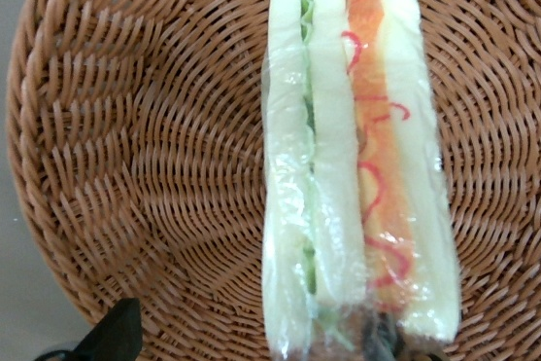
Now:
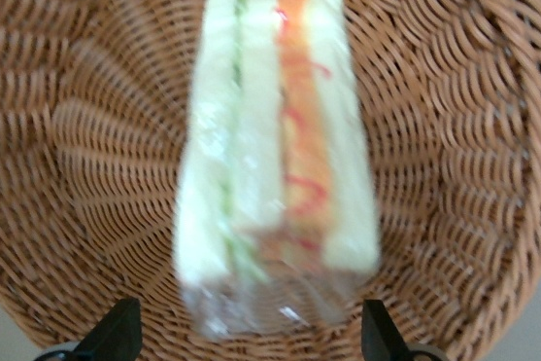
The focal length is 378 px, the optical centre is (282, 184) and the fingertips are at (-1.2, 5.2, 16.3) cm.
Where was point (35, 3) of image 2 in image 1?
[98, 67]
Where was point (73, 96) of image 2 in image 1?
[147, 146]
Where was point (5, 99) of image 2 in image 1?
[89, 169]
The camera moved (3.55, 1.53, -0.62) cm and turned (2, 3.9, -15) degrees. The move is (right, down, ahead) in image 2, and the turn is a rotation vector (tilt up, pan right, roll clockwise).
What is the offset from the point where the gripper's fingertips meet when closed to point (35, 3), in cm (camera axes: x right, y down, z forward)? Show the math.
Same point in image 1: (98, 67)
Lens distortion: small
Corrected for the turn = (98, 67) rotated by (-2, -3.9, 15) degrees = (104, 30)
Parallax in x = 104 - 35 = 69 px
Pixels from centre = 104 - 282 = -178 px
Depth = (focal length * move right - pixels from centre * move ahead) / parallax = (378 * 3.55 - (-178) * (-0.62)) / 69 = (1341.9 - 110.36) / 69 = 1231.54 / 69 = 17.8 cm
Right of the camera = (x - centre x) * depth / focal length = (35 - 282) * 17.8 / 378 = -11.6 cm
Down from the camera = (y - centre y) * depth / focal length = (3 - 184) * 17.8 / 378 = -8.5 cm
From the fingertips = (right, down, depth) - fingertips = (-11.6, -8.5, 17.8) - (-1.2, 5.2, 16.3) = (-10.4, -13.7, 1.5) cm
Between the fingers? no
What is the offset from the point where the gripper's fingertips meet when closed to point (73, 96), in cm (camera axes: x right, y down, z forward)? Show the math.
Same point in image 1: (147, 146)
Lens distortion: small
Corrected for the turn = (147, 146) rotated by (-2, -3.9, 15) degrees = (131, 121)
Parallax in x = 131 - 73 = 58 px
Pixels from centre = 131 - 282 = -151 px
Depth = (focal length * move right - pixels from centre * move ahead) / parallax = (378 * 3.55 - (-151) * (-0.62)) / 58 = (1341.9 - 93.62) / 58 = 1248.28 / 58 = 21.5 cm
Right of the camera ~ -12.0 cm
Down from the camera ~ -5.0 cm
From the fingertips = (right, down, depth) - fingertips = (-12.0, -5.0, 21.5) - (-1.2, 5.2, 16.3) = (-10.8, -10.2, 5.2) cm
Between the fingers? no
